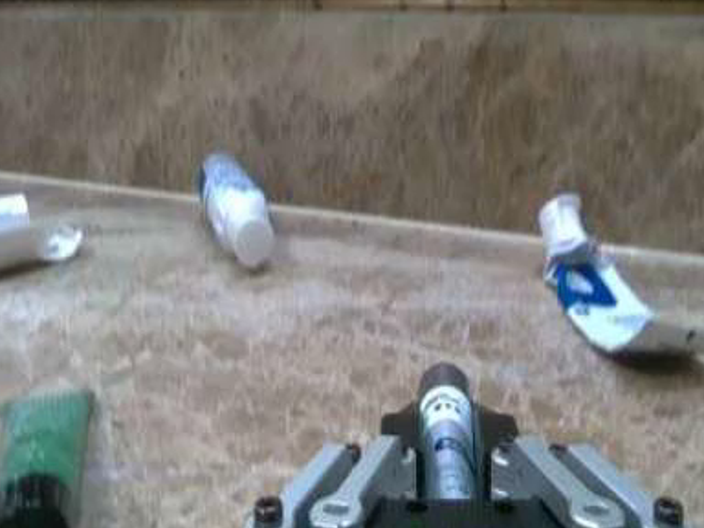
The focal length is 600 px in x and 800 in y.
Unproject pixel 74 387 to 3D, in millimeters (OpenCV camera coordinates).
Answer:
(-134, 45, 305)

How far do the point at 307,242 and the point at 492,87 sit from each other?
0.531ft

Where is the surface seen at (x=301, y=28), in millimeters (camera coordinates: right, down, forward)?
(-39, -141, 475)

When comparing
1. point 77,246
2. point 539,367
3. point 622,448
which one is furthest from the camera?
point 77,246

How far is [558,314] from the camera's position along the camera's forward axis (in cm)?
33.7

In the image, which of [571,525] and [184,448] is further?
[184,448]

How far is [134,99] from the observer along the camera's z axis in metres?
0.56

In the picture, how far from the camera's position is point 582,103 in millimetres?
399

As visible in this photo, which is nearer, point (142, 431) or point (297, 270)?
point (142, 431)

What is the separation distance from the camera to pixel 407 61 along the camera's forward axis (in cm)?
44.5

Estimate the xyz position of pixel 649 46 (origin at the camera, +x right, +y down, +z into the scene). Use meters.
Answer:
(0.198, -0.108, 0.373)

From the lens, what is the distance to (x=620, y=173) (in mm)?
399

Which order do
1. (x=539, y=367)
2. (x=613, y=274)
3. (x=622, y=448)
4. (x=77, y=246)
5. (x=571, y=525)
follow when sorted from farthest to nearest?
(x=77, y=246) → (x=613, y=274) → (x=539, y=367) → (x=622, y=448) → (x=571, y=525)

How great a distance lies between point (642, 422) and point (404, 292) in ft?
0.52

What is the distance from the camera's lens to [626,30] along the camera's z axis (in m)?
0.38

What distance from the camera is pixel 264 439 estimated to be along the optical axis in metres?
0.26

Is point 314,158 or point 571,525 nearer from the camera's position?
point 571,525

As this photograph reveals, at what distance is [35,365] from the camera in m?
0.33

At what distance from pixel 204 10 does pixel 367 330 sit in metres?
0.29

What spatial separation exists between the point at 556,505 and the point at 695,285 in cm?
28.5

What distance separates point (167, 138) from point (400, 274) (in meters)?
0.27

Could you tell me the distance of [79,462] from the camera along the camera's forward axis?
238 millimetres

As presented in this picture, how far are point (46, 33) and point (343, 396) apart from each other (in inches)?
18.22
